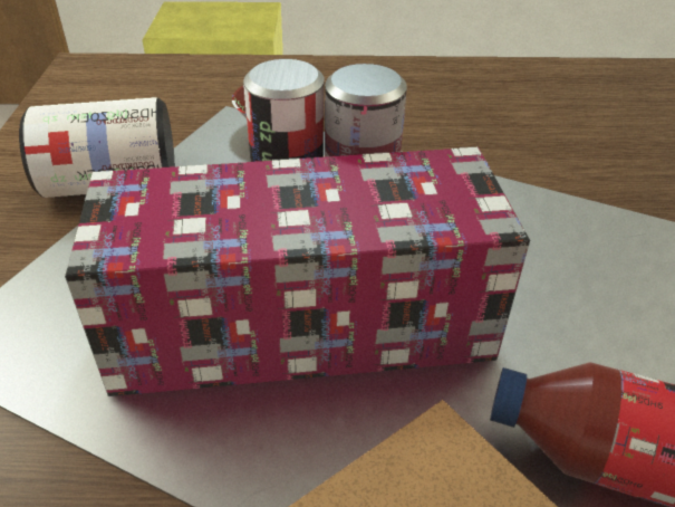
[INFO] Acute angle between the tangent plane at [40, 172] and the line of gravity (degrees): 6
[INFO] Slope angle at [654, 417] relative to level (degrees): 19
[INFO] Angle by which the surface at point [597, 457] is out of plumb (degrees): 19
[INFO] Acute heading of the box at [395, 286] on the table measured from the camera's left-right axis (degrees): 8
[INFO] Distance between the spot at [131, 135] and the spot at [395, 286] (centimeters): 26
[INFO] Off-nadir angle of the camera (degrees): 49
